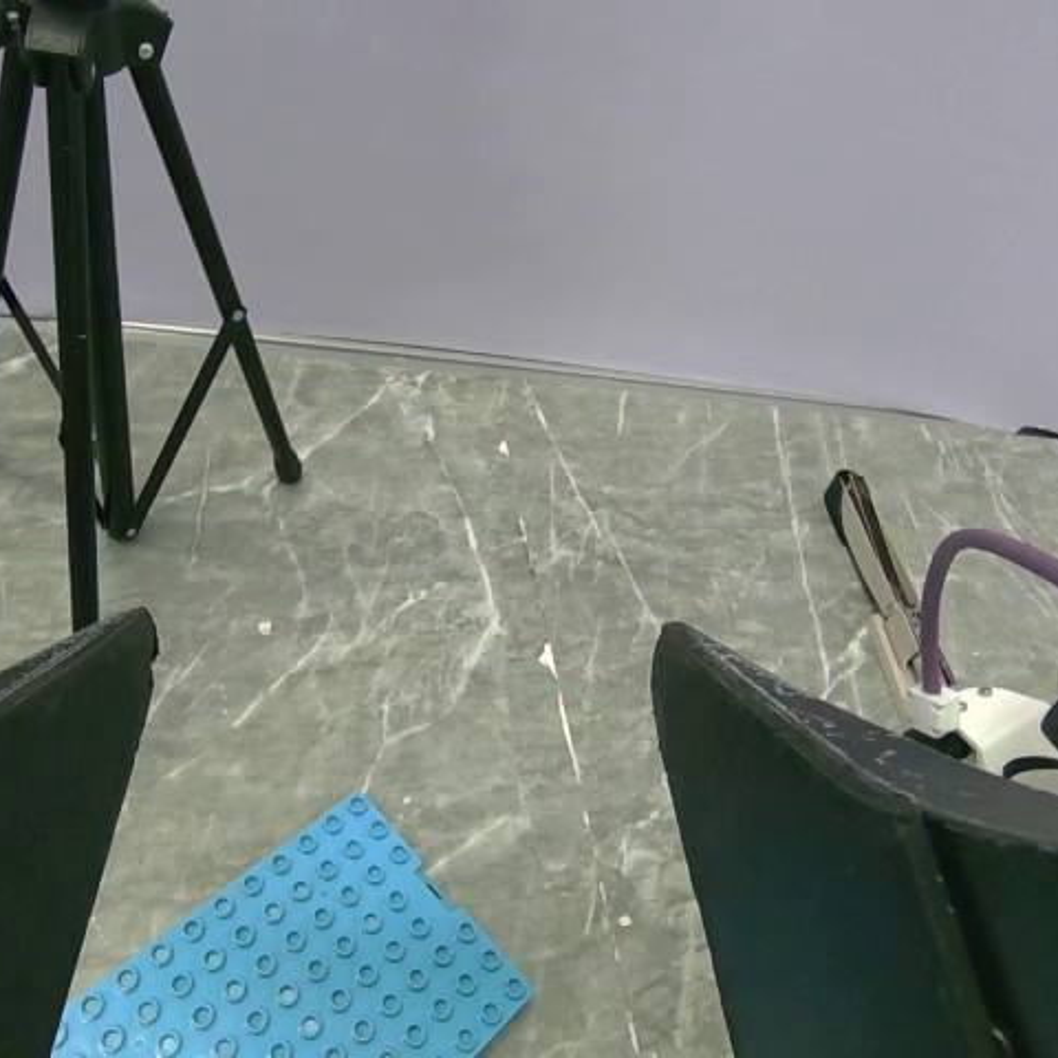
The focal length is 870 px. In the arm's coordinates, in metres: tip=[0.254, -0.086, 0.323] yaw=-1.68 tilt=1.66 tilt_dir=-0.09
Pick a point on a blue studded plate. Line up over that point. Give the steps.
Blue studded plate: pixel (311, 951)
Spot straight below the gripper: below the image
Error right in the image ≈ 0.014 m
Error up in the image ≈ 0.046 m
Image right, in the arm's axes = (cos(yaw), sin(yaw)) = (cos(-1.68), sin(-1.68)) = (-0.109, -0.994)
Image up, in the arm's axes = (-sin(yaw), cos(yaw)) = (0.994, -0.109)
Move = error right × image right + error up × image up = 0.014 × (-0.109, -0.994) + 0.046 × (0.994, -0.109) = (0.044, -0.019) m
Goal = tip + move = (0.254, -0.086) + (0.044, -0.019) = (0.298, -0.105) m
Length of the move = √(0.044² + (-0.019)²) = 0.048 m
Lined up before the move (within 0.02 m)? 0.048 ≥ 0.02, so no
